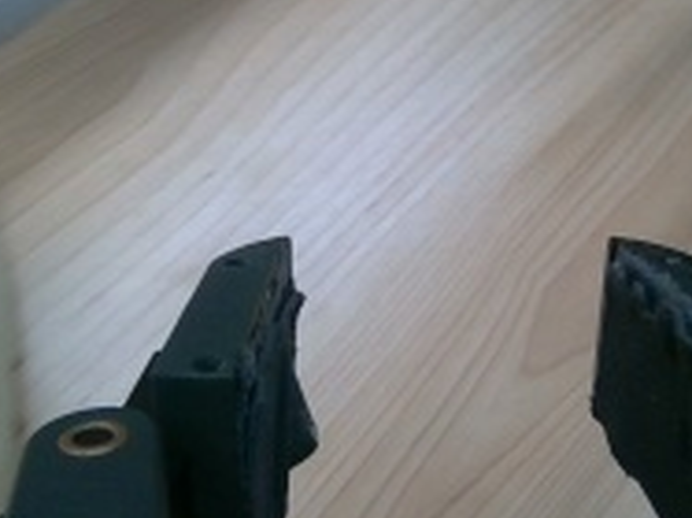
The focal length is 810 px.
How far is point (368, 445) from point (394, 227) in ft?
0.191

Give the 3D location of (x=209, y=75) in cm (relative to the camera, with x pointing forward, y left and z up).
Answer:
(22.3, 3.7, 5.0)

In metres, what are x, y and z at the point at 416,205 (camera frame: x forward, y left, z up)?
(0.217, -0.019, 0.014)

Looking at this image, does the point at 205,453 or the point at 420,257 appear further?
the point at 420,257

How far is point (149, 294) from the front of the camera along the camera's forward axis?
0.196 metres

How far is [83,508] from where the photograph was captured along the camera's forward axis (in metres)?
0.064

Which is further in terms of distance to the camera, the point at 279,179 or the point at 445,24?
the point at 445,24

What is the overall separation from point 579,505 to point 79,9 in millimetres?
186

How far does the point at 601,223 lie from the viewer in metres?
0.223

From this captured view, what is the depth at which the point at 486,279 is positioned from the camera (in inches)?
8.30

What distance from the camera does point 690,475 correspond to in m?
0.081

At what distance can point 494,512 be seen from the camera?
0.614 feet

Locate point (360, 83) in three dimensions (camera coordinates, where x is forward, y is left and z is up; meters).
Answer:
(0.229, -0.004, 0.049)

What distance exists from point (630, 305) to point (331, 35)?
0.158 metres

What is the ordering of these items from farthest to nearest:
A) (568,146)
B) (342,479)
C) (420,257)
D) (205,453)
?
(568,146)
(420,257)
(342,479)
(205,453)

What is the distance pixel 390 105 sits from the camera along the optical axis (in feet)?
0.748

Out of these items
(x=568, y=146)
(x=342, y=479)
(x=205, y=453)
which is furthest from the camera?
(x=568, y=146)

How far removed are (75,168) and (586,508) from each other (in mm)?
152

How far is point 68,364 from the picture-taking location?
187mm

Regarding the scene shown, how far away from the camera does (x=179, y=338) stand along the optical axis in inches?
3.26

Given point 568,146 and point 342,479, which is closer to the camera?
point 342,479

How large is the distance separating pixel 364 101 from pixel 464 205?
1.60 inches

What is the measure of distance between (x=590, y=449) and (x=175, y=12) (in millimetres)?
162
